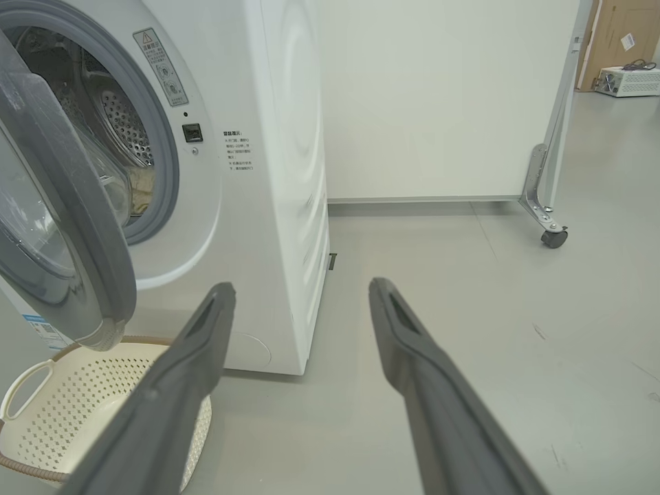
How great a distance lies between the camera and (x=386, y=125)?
0.984 metres

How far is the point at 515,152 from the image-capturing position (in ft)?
3.354

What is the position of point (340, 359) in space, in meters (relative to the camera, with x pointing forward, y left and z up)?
(0.686, -0.019, -0.222)

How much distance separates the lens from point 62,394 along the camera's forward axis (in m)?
0.545

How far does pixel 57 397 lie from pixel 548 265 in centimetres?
109.9

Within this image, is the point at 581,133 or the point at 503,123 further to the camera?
the point at 581,133

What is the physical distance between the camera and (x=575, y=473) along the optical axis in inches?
19.90

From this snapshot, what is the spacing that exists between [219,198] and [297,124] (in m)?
0.173

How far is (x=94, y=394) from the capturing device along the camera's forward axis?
1.955ft

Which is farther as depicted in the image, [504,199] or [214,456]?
[504,199]

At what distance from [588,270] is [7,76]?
1.098 metres

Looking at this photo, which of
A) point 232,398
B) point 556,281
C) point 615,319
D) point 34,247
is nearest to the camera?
point 34,247

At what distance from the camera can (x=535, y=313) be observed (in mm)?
772

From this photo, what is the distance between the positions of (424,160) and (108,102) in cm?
83.0

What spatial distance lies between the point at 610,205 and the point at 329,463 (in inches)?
46.52

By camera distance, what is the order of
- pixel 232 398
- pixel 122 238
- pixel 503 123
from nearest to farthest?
pixel 122 238 < pixel 232 398 < pixel 503 123

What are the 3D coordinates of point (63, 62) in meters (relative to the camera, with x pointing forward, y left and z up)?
(0.615, 0.521, 0.362)

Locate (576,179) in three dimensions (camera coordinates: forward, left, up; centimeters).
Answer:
(131.9, -90.3, 25.0)

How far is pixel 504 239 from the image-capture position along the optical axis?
1021 millimetres

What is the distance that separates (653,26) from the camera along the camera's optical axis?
7.398 feet

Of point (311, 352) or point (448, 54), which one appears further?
point (448, 54)

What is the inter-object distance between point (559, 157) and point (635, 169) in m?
0.558

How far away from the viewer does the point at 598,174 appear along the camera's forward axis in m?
1.335
